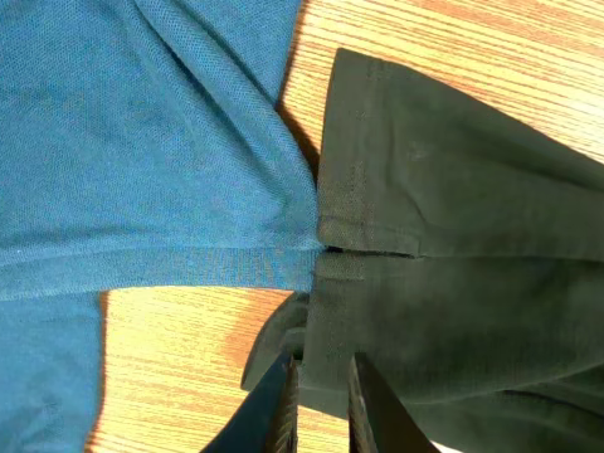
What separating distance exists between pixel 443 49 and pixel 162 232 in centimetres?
14.6

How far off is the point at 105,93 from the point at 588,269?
22.7 centimetres

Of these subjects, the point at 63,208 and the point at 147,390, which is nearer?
the point at 63,208

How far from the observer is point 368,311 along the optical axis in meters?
0.183

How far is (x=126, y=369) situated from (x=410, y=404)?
15.1 cm

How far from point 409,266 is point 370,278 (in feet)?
0.062

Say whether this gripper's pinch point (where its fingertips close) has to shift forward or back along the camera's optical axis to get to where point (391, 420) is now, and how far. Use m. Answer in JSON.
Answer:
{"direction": "back", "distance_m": 0.033}

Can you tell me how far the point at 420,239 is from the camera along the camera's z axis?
18.0cm

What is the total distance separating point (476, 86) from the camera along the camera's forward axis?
17.4cm

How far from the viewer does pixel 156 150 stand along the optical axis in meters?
0.174

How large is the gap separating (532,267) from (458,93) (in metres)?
0.088

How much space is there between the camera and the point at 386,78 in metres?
0.170

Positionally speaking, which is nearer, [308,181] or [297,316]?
[308,181]

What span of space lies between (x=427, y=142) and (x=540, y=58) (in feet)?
0.205

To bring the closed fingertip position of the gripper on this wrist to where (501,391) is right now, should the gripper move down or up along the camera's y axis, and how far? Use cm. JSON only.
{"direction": "down", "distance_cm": 5.1}

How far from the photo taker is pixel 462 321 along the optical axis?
0.189 m

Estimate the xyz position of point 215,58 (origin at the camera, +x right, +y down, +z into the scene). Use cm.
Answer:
(-3.2, -6.2, 15.3)

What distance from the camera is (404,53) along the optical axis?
171 millimetres

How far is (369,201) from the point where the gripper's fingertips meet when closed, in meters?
0.093

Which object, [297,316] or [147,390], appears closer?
[297,316]

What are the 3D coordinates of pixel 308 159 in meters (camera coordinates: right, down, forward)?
(0.003, -0.030, 0.183)

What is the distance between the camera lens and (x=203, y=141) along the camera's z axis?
16.1 centimetres

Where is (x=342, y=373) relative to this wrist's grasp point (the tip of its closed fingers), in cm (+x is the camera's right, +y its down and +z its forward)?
(1.4, 3.3, 9.0)

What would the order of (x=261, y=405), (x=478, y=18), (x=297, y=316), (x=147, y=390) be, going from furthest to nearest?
(x=147, y=390) → (x=297, y=316) → (x=478, y=18) → (x=261, y=405)

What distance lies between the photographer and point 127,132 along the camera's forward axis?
0.173 m

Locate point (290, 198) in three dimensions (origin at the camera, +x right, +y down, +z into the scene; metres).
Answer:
(-0.005, -0.012, 0.169)

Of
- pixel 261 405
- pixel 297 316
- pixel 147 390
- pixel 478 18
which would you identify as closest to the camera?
pixel 261 405
